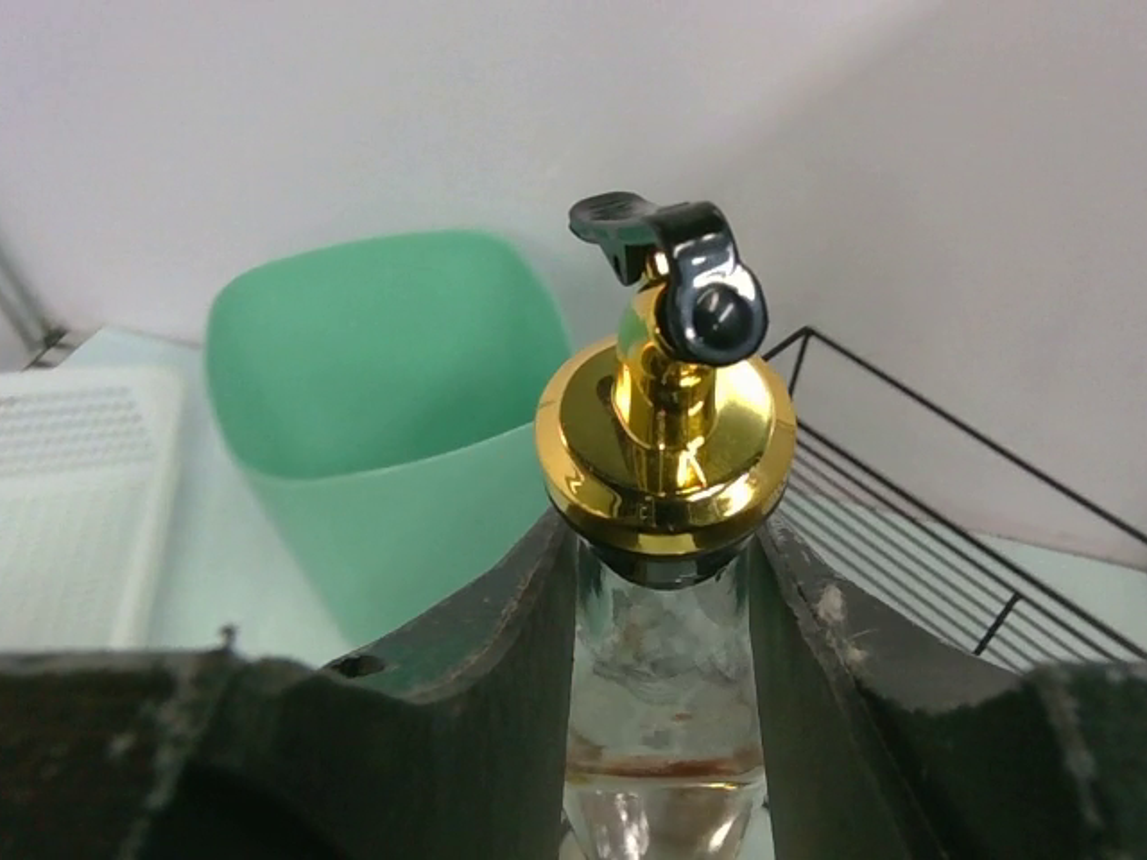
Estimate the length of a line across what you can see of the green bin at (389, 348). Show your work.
Physical size ~ 21.8 cm
Edge pixels: (254, 492), (554, 303)
Size in pixels = sqrt((554 - 254)**2 + (492 - 303)**2) = 355 px
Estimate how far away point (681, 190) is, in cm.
56.0
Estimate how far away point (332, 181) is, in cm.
62.1
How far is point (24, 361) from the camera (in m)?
0.822
